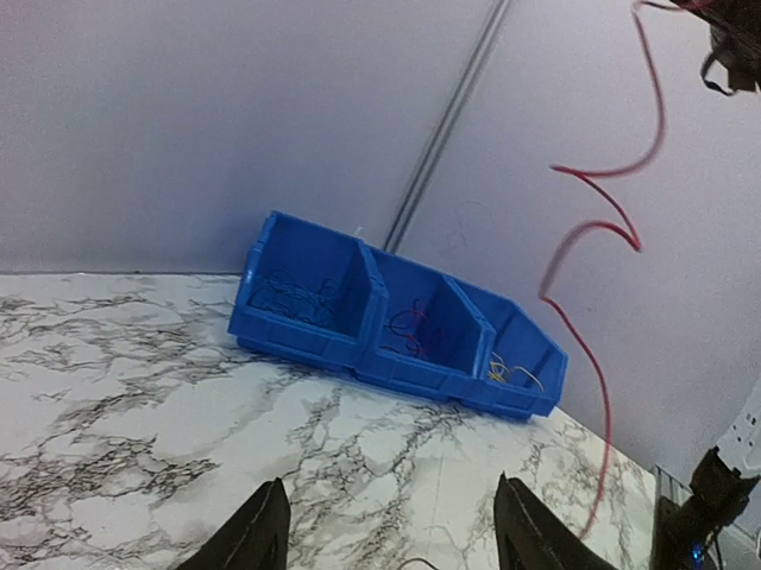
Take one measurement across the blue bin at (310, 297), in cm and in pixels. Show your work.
True span ≈ 15.7 cm
Opposite edges: (244, 275), (381, 312)
Span in the image = √((381 - 244)² + (312 - 275)²) = 142 px
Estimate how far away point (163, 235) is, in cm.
50.4
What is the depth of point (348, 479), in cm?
32.8
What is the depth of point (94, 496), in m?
0.197
